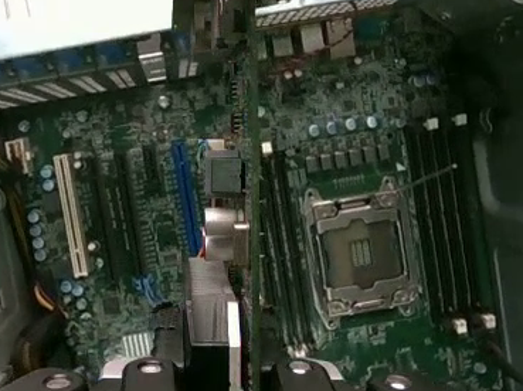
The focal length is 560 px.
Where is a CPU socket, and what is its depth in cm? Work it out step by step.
Location: (357, 248)
Edge pixels: (349, 199), (369, 310)
Span in the image = √((369 − 349)² + (310 − 199)²) = 113 px
Actual span ≈ 8.1 cm
Distance from the camera = focal length × actual span ÷ span in the image = 560 × 8.1 ÷ 113 = 40.1 cm
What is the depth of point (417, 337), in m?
0.400
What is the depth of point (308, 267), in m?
0.397
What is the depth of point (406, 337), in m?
0.400
